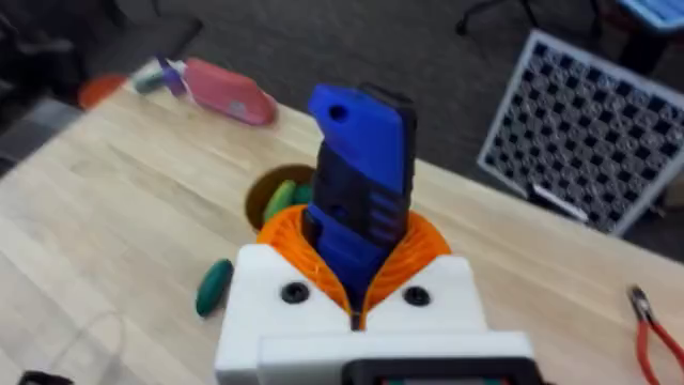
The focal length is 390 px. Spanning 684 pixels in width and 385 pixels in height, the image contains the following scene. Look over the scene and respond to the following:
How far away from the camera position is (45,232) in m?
0.727

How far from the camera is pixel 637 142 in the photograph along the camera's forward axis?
4.358 feet

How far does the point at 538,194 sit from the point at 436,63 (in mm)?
1072

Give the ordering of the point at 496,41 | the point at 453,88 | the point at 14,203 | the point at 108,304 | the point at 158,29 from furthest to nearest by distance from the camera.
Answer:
the point at 496,41 → the point at 453,88 → the point at 158,29 → the point at 14,203 → the point at 108,304

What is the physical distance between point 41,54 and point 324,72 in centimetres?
142.0

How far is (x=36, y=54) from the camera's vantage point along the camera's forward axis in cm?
140.5

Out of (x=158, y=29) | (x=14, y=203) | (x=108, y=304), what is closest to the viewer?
(x=108, y=304)

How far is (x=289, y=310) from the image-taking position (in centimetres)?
13.9

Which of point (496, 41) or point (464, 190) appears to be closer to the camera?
point (464, 190)

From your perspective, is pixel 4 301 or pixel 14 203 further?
pixel 14 203

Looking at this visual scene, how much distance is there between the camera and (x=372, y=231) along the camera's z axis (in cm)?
17.4

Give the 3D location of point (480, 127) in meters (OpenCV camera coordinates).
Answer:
(0.696, -0.307, 2.035)

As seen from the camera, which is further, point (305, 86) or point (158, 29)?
point (305, 86)

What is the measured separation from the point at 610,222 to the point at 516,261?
1167mm

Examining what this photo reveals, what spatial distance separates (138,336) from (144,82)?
24.56 inches

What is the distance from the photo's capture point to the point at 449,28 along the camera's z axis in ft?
8.451

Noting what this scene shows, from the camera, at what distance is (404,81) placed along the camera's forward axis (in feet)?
7.532

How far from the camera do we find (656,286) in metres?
0.573

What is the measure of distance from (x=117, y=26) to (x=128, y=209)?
1511 millimetres

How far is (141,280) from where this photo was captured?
0.652m

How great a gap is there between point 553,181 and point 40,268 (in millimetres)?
1693

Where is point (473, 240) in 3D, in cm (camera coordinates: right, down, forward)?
(20.9, 8.8, 64.3)

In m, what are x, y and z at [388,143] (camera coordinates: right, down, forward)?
(0.018, -0.018, 0.164)
